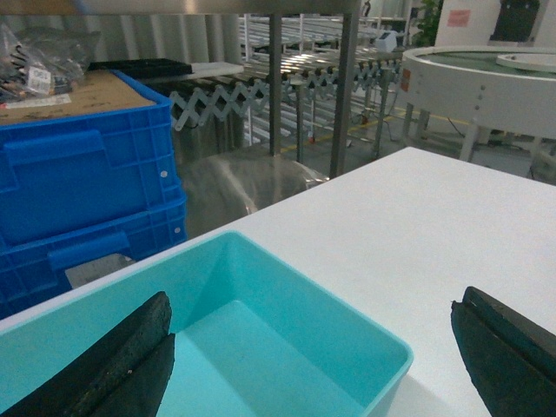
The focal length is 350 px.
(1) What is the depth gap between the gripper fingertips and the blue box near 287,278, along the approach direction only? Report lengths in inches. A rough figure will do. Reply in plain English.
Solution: Only counting the approach direction, the blue box near 287,278 is forward of the fingertip plane by 8 inches.
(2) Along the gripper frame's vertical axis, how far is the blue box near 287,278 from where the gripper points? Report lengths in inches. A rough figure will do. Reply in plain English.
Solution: The up/down offset of the blue box near 287,278 from the tool axis, in gripper coordinates, is 6 inches down.
